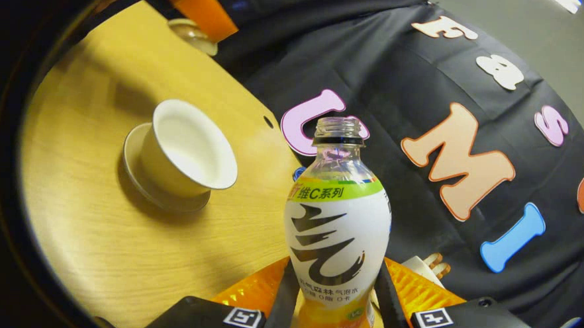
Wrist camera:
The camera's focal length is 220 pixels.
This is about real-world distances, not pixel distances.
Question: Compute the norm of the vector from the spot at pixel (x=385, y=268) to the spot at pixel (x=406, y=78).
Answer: About 34.7 in

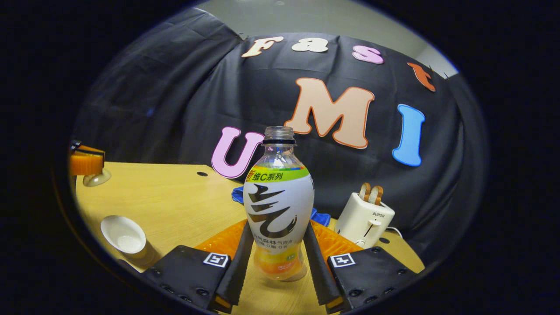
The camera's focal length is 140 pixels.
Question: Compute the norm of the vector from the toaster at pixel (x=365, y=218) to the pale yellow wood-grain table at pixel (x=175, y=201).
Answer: About 21.2 in

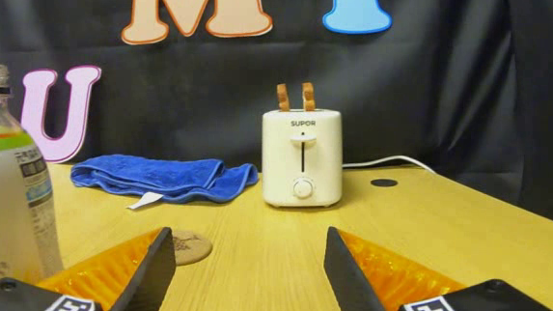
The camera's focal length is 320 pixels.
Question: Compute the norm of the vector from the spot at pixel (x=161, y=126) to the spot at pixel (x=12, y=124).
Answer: About 25.7 in

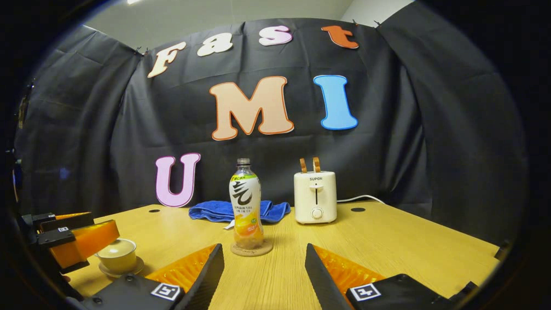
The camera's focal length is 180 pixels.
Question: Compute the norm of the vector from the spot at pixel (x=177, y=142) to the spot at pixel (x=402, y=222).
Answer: About 41.8 in

